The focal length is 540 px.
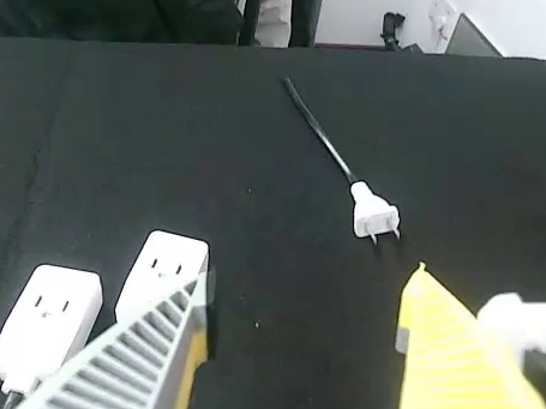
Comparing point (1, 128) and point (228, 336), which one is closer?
point (228, 336)

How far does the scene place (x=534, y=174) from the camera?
1.169 ft

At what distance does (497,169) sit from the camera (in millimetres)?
355

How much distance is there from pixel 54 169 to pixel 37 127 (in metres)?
0.04

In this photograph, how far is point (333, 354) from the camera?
0.815 feet

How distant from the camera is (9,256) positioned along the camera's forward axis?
0.862 feet

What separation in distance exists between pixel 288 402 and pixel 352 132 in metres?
0.19

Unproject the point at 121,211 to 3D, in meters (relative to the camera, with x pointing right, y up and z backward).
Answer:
(-0.082, -0.004, -0.292)

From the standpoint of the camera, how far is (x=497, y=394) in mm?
88

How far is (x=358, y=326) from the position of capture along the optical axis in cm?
26.0

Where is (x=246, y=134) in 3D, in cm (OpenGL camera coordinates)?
(-1.7, 4.5, -35.0)

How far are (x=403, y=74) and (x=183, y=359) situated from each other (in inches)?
14.41

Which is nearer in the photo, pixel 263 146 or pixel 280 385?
pixel 280 385

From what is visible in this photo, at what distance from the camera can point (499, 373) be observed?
3.65 inches

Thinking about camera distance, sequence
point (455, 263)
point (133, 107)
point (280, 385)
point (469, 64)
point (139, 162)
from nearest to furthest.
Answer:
point (280, 385)
point (455, 263)
point (139, 162)
point (133, 107)
point (469, 64)

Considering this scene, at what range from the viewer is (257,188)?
0.32 m

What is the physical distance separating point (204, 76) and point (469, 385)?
1.095 feet

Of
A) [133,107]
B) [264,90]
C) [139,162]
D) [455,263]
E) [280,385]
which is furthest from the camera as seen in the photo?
[264,90]

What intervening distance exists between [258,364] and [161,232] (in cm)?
7.6

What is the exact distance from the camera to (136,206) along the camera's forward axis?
295mm

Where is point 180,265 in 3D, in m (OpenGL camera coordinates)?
(-0.042, -0.028, -0.250)

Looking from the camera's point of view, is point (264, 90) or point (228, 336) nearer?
point (228, 336)

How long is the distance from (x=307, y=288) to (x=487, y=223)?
11.9cm
